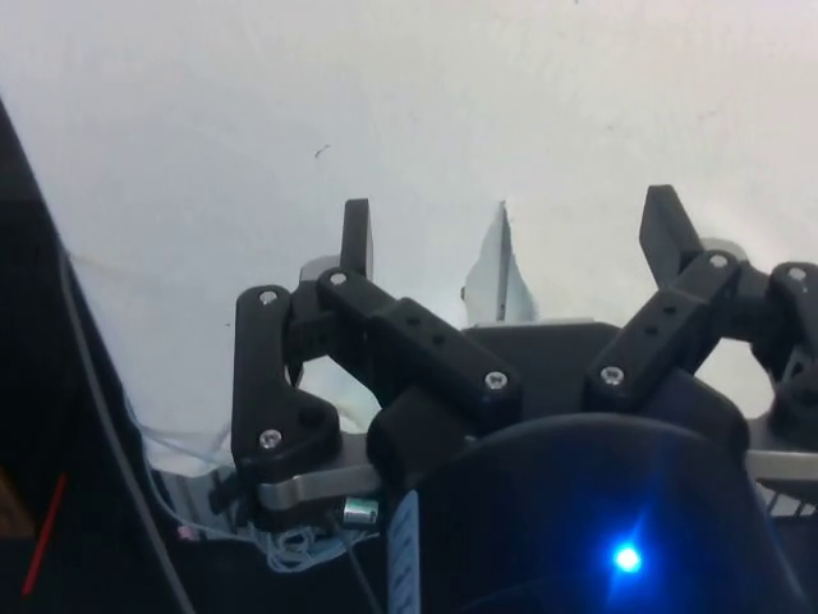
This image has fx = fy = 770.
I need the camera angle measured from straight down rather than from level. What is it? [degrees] 42 degrees
